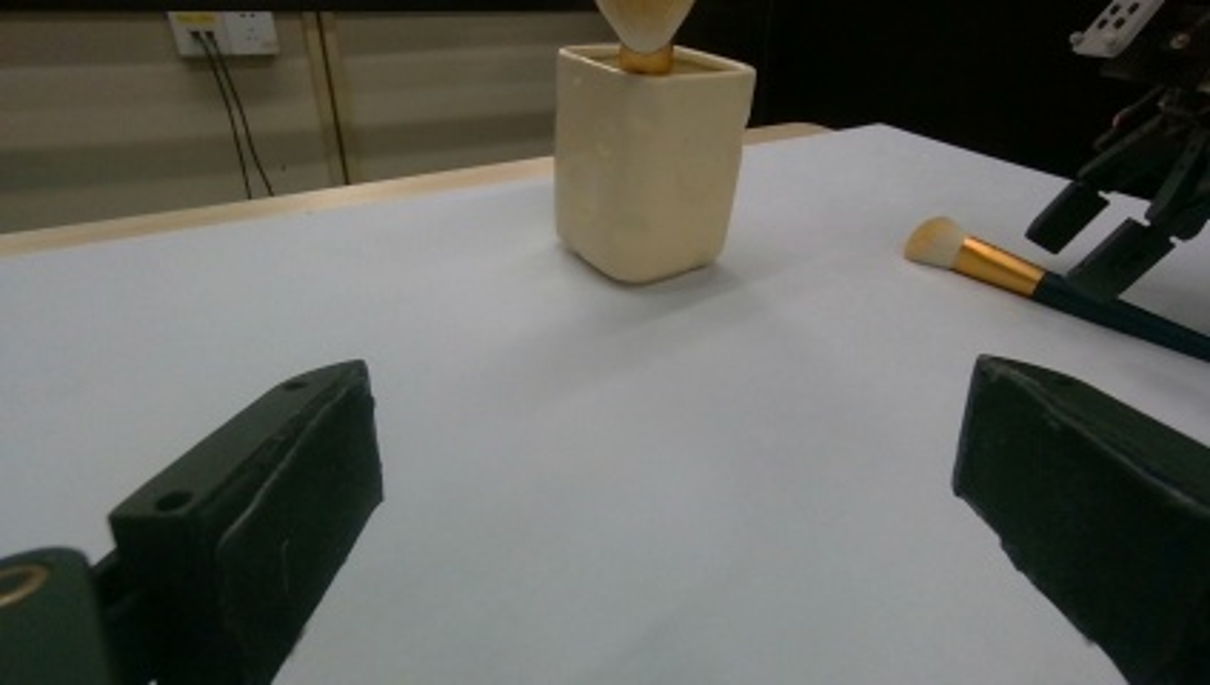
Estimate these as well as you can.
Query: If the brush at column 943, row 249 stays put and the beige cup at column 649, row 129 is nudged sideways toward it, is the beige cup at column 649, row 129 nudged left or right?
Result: right
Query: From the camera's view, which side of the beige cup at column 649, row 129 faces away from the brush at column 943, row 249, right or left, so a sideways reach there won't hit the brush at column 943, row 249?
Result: left
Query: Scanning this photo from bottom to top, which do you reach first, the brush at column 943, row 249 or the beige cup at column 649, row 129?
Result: the brush
